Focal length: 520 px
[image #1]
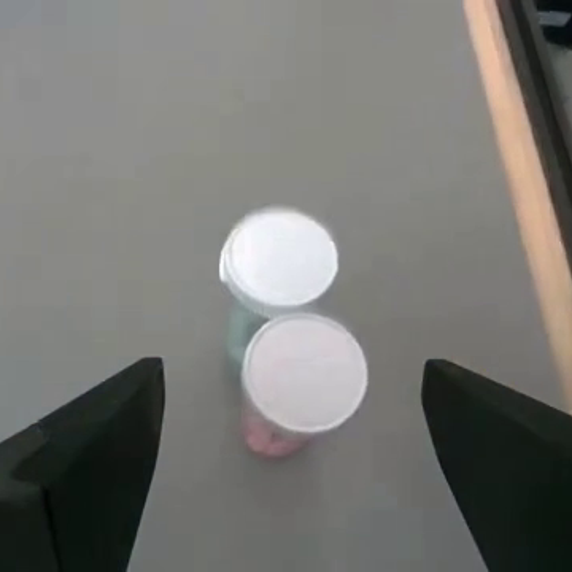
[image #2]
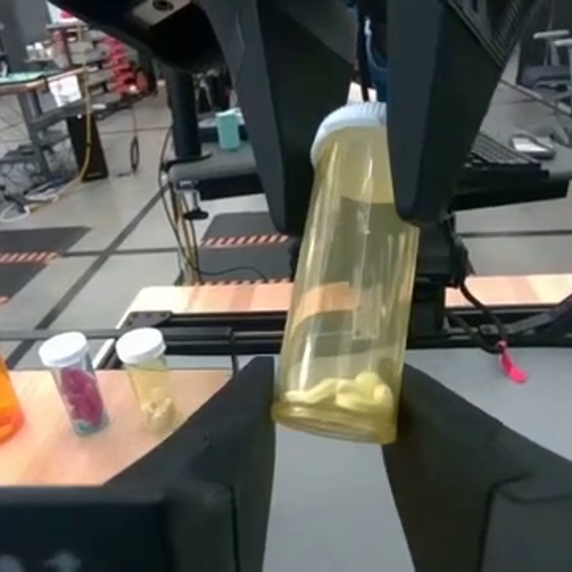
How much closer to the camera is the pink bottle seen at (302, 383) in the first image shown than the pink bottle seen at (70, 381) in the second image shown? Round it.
0.20m

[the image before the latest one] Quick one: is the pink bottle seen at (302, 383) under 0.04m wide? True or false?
true

